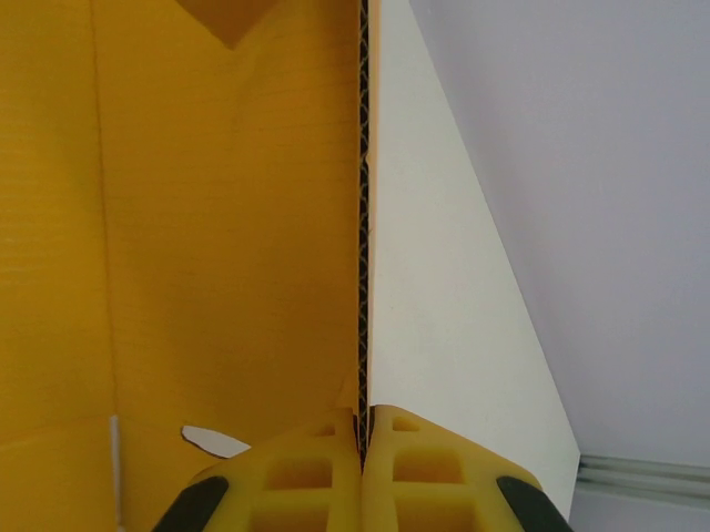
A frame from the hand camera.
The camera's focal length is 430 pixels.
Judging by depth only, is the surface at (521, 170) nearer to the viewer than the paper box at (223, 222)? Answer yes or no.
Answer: No.
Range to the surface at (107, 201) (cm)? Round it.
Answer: 15 centimeters.
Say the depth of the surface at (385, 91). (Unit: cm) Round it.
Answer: 37 centimeters.
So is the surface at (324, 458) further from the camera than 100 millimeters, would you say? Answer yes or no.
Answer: No.
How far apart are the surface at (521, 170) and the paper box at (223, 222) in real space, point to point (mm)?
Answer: 411 millimeters.
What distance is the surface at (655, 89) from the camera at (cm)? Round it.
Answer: 38 centimeters.
